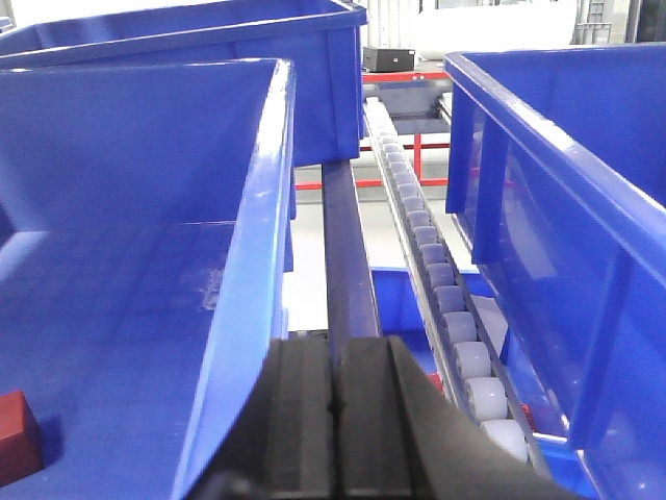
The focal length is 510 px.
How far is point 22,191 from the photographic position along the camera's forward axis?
533 mm

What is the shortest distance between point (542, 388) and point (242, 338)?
10.77 inches

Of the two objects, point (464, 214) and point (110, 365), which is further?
point (464, 214)

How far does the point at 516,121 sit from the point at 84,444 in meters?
0.335

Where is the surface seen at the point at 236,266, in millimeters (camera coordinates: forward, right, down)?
(188, -35, 12)

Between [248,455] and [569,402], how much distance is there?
30.0 cm

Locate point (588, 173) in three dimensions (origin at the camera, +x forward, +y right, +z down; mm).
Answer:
(252, 122, -29)

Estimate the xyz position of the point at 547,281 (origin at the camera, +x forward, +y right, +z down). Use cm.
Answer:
(34.2, 14.0, 3.1)

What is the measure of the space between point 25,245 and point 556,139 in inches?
19.89

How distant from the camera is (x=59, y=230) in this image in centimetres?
55.4

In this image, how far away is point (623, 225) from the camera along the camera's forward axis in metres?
0.219

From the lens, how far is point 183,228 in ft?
1.793

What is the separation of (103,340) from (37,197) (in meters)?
0.220

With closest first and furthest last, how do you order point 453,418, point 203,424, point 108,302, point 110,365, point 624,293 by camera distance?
1. point 453,418
2. point 203,424
3. point 624,293
4. point 110,365
5. point 108,302

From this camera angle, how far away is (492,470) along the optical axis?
68mm

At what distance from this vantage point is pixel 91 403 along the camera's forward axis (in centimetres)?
34.7

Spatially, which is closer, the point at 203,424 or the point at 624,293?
the point at 203,424

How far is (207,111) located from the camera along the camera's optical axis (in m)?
0.496

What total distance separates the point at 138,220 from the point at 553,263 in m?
0.413

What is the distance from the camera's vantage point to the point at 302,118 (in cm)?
63.1

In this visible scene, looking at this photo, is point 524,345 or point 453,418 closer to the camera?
point 453,418

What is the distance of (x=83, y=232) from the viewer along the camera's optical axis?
548 mm

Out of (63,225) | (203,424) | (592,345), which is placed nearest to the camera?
(203,424)
